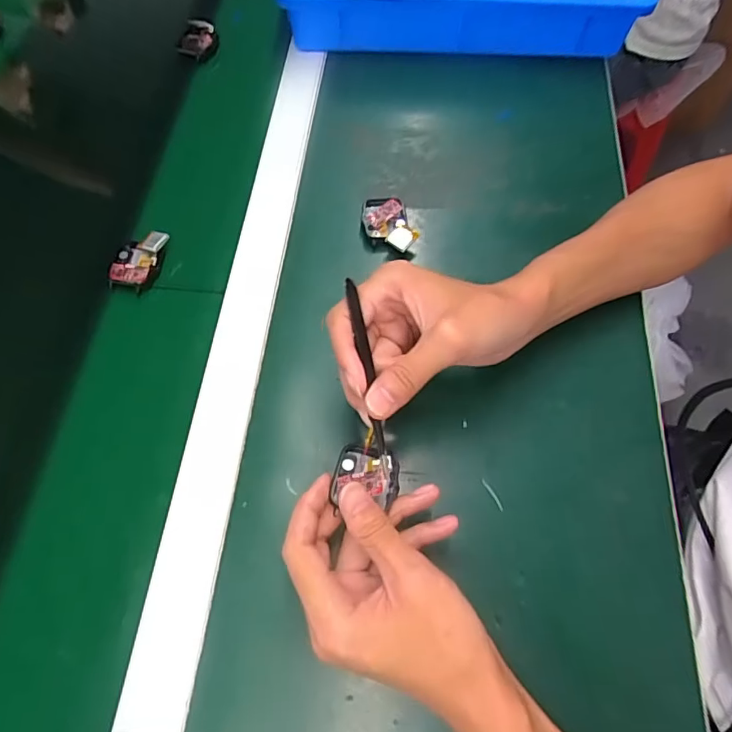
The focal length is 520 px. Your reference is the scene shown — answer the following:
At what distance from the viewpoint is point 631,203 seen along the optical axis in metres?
0.39

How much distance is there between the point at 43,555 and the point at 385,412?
0.26 meters

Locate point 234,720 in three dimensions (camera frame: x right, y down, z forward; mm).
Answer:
(-122, 329, 479)

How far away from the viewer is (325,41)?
53.6 cm

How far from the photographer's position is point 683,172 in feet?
1.32

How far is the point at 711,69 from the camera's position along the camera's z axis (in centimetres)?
95.6

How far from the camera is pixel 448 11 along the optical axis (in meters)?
0.50

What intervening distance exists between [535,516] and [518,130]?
0.37m

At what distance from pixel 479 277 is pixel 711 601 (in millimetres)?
320

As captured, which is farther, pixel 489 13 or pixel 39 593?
pixel 489 13

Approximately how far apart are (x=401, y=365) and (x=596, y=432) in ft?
0.56

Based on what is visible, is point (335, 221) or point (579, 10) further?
point (579, 10)

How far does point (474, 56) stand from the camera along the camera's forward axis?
549mm

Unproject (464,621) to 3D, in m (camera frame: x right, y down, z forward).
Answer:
(0.049, 0.128, 0.259)

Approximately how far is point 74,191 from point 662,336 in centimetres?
120.4

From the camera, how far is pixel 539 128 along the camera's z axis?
509mm

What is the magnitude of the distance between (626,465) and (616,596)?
8.8cm

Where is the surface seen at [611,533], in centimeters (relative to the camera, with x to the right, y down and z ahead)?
(16.2, 11.1, 34.0)

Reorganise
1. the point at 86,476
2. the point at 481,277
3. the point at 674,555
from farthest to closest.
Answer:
the point at 481,277, the point at 86,476, the point at 674,555

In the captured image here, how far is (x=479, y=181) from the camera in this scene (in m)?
0.47

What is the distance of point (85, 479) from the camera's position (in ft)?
1.22

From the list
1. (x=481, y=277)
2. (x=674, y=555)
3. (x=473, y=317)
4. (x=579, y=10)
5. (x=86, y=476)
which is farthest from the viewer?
(x=579, y=10)

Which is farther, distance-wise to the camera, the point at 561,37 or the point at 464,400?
the point at 561,37
